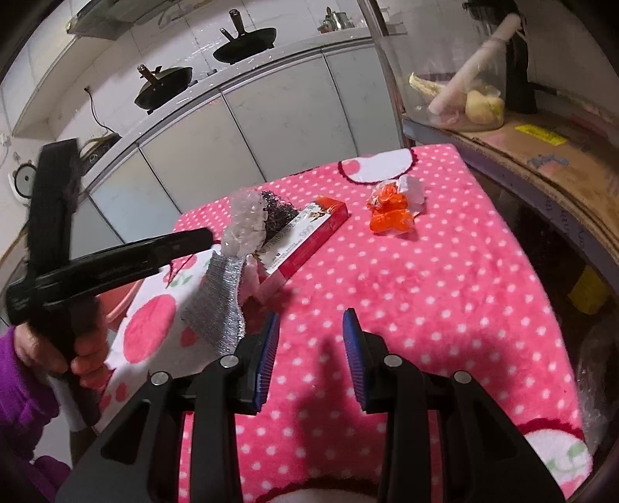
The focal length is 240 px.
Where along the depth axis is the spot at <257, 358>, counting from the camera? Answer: 8.0 centimetres
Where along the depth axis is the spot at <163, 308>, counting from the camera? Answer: 27.1 centimetres
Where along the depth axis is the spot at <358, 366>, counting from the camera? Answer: 8.2 centimetres
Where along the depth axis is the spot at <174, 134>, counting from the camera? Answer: 70.8 centimetres
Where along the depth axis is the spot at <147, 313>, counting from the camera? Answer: 27.3 centimetres
